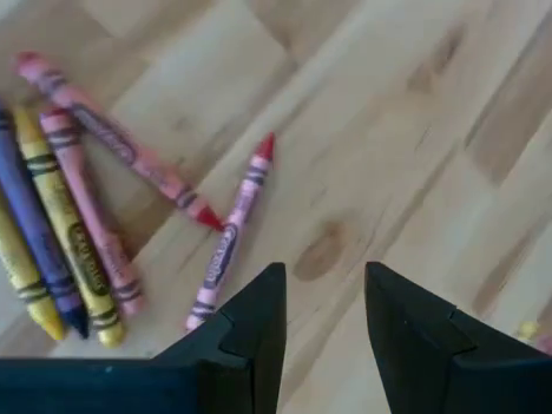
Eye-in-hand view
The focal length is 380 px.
Q: For avoiding the pink crayon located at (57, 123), which lateral direction is correct for the gripper?
A: right
Q: So the gripper's too far from the pink crayon — which way should it move in the image, up or down?
A: up
